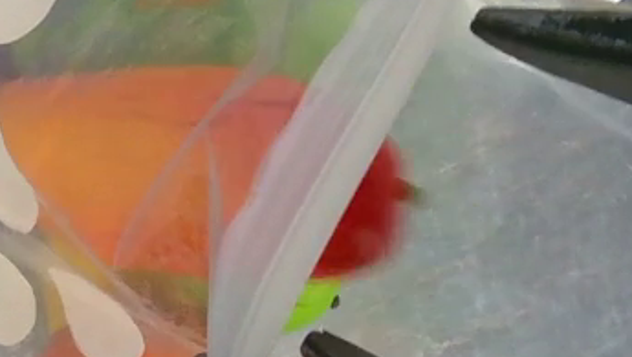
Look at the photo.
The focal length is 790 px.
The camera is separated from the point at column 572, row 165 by 39.9 cm.
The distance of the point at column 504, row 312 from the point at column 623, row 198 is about 8.3 cm.
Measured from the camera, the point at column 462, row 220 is 38.3 cm away.
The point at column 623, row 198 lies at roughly 41.4 cm from the camera.
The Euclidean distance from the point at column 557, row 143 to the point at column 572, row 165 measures 1.4 cm.
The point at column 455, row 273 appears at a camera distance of 38.7 cm.
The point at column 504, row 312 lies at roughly 40.1 cm from the camera.
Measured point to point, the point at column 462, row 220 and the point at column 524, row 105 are 6.0 cm apart.
